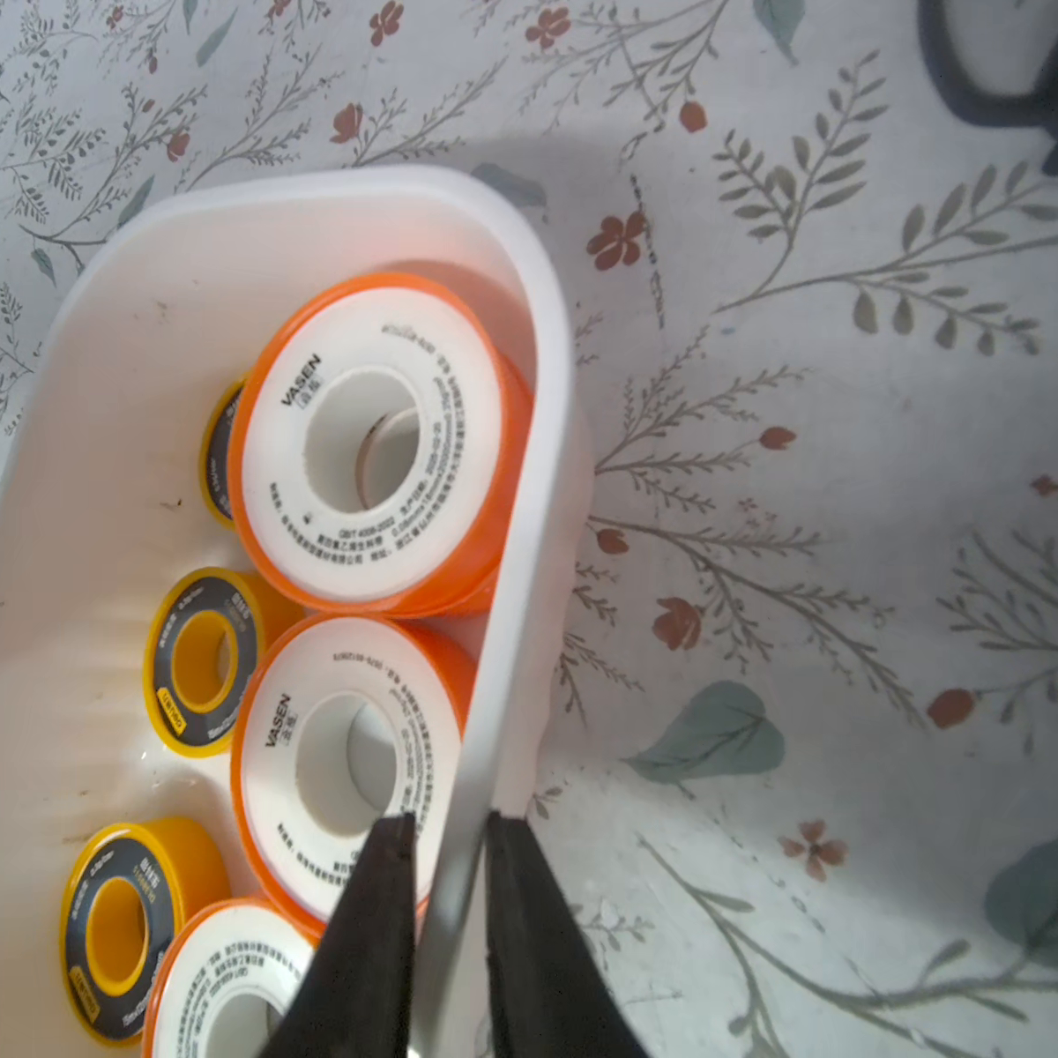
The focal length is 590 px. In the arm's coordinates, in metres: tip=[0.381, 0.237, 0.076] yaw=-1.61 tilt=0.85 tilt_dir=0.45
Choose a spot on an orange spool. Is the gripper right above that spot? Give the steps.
Orange spool: pixel (370, 519)
Spot straight below the gripper: (451, 854)
Gap right in the image ≈ -0.025 m
Gap up in the image ≈ 0.057 m
Image right, in the arm's axes = (cos(yaw), sin(yaw)) = (cos(-1.61), sin(-1.61)) = (-0.039, -0.999)
Image up, in the arm's axes = (-sin(yaw), cos(yaw)) = (0.999, -0.039)
Move = gap right * image right + gap up * image up = -0.025 * (-0.039, -0.999) + 0.057 * (0.999, -0.039) = (0.058, 0.023) m
New position = tip + move = (0.381, 0.237) + (0.058, 0.023) = (0.439, 0.260) m
Distance to move = sqrt(0.058^2 + 0.023^2) = 0.062 m
Lined up (within 0.02 m)? 0.062 >= 0.02, so no
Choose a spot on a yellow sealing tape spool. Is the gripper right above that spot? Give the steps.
Yellow sealing tape spool: pixel (147, 875)
Spot straight below the gripper: (451, 854)
Gap right in the image ≈ -0.125 m
Gap up in the image ≈ -0.029 m
Image right, in the arm's axes = (cos(yaw), sin(yaw)) = (cos(-1.61), sin(-1.61)) = (-0.039, -0.999)
Image up, in the arm's axes = (-sin(yaw), cos(yaw)) = (0.999, -0.039)
Move = gap right * image right + gap up * image up = -0.125 * (-0.039, -0.999) + (-0.029) * (0.999, -0.039) = (-0.024, 0.126) m
New position = tip + move = (0.381, 0.237) + (-0.024, 0.126) = (0.357, 0.363) m
Distance to move = sqrt((-0.024)^2 + 0.126^2) = 0.128 m
Lined up (within 0.02 m)? 0.128 >= 0.02, so no
